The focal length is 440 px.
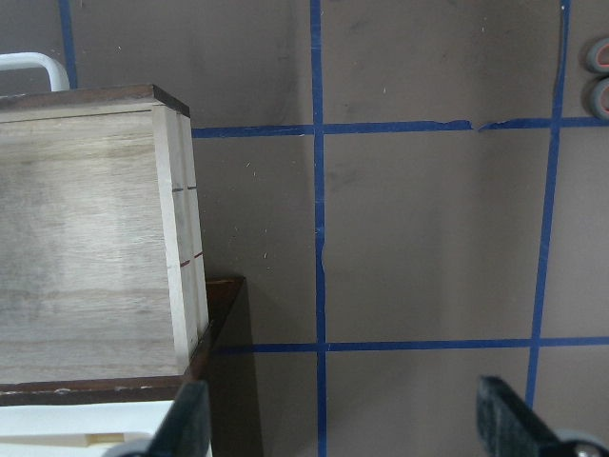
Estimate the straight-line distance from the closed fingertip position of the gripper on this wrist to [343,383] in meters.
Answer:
0.36

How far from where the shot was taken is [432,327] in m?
0.49

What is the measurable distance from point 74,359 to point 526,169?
454 mm

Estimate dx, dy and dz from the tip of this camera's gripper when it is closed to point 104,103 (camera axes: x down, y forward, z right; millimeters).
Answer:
(-136, 112, -137)

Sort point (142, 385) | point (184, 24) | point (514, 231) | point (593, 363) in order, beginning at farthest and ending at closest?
point (593, 363) → point (514, 231) → point (184, 24) → point (142, 385)

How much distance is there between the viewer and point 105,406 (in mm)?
270

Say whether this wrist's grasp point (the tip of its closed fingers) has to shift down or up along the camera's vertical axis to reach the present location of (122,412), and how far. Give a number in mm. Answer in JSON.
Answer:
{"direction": "down", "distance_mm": 52}

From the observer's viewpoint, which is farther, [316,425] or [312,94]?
[316,425]

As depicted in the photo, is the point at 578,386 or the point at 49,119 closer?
the point at 49,119

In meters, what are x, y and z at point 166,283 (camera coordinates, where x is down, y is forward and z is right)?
(0.042, 0.349, -0.110)

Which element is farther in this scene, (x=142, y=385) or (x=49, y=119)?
(x=49, y=119)

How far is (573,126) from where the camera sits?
439 millimetres

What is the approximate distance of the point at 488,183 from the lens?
45.3cm

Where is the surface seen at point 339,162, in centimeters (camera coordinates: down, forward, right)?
(-6.9, 45.0, 3.4)

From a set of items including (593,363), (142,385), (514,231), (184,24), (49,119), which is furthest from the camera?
(593,363)

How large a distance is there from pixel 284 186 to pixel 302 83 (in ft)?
0.34

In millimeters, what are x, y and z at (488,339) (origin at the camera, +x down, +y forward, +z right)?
(122, 490, 203)

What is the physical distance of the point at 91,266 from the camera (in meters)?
0.35

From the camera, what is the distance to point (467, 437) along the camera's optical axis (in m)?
0.52

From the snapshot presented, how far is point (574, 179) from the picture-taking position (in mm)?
451

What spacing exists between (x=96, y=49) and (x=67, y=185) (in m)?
0.17

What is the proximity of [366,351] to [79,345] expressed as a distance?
11.44 inches

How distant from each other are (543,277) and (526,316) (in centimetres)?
4.7

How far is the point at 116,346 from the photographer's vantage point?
0.35 m

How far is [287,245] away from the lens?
47.0cm

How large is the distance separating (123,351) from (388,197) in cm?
28.6

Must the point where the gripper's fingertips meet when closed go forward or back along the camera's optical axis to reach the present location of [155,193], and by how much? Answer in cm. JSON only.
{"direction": "forward", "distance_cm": 18.0}
